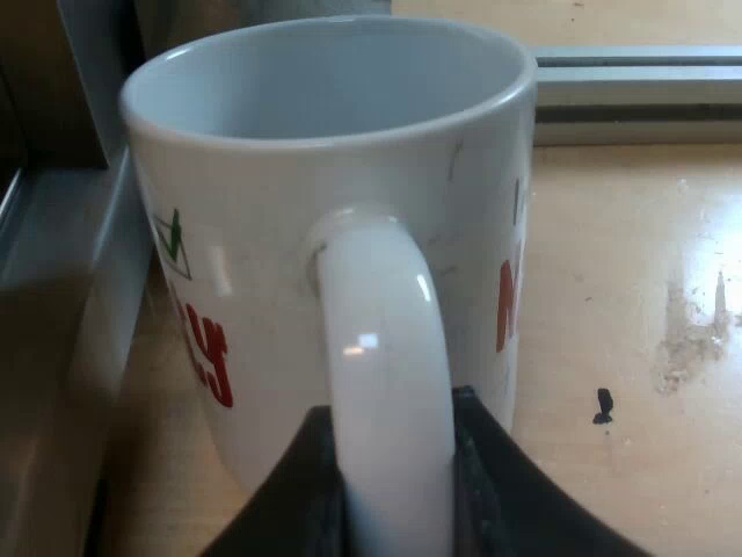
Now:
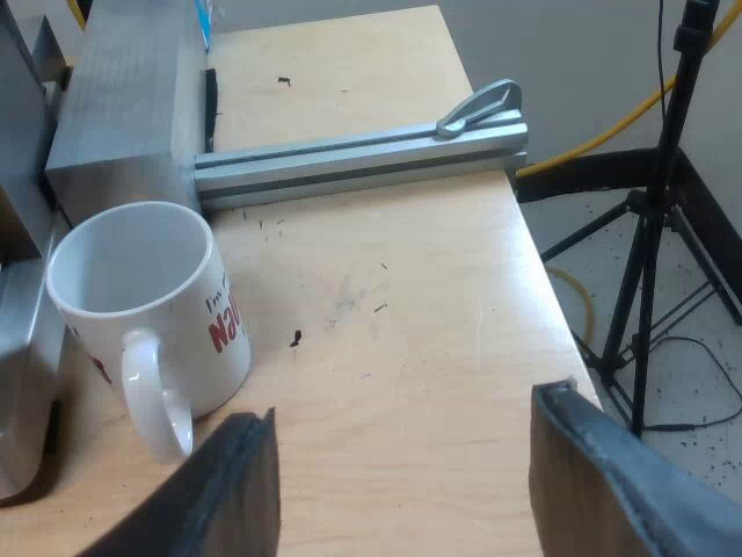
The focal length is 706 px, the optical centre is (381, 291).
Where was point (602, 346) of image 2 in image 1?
hidden
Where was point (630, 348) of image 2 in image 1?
out of view
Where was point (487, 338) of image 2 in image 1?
out of view
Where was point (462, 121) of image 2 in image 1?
out of view
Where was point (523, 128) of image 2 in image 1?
out of view
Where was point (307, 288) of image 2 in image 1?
[599, 305]
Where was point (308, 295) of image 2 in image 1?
[605, 319]
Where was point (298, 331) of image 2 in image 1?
[604, 391]
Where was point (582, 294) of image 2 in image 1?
hidden
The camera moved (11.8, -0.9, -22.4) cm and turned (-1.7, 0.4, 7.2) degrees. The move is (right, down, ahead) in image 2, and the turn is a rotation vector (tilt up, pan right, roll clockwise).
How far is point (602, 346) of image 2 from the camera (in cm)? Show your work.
Same point in image 1: hidden, so can't triangulate
Estimated depth ≈ 136.2 cm
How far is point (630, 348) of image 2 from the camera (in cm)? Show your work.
Same point in image 1: out of view, so can't triangulate
Estimated depth ≈ 123.2 cm
